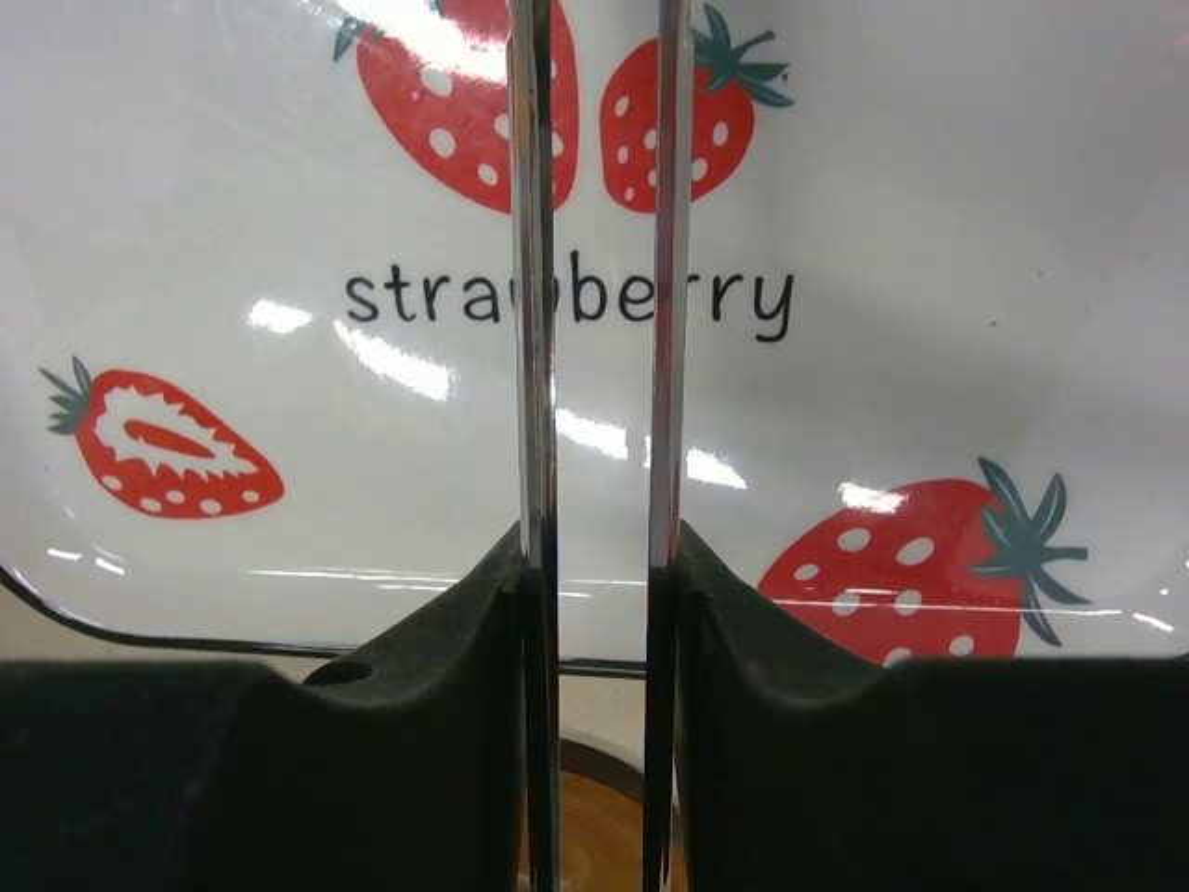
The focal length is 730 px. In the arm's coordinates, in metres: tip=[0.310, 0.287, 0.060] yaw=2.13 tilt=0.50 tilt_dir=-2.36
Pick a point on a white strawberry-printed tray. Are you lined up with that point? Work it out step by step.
White strawberry-printed tray: at (257, 372)
Where the gripper would land: (622, 450)
Gap right in the image ≈ -0.096 m
Gap up in the image ≈ 0.019 m
Image right, in the arm's axes = (cos(yaw), sin(yaw)) = (cos(2.13), sin(2.13)) = (-0.531, 0.848)
Image up, in the arm's axes = (-sin(yaw), cos(yaw)) = (-0.848, -0.531)
Move = gap right × image right + gap up × image up = -0.096 × (-0.531, 0.848) + 0.019 × (-0.848, -0.531) = (0.035, -0.091) m
New position = tip + move = (0.310, 0.287) + (0.035, -0.091) = (0.345, 0.196) m
Length of the move = √(0.035² + (-0.091)²) = 0.097 m
Lined up (within 0.02 m)? 0.097 ≥ 0.02, so no
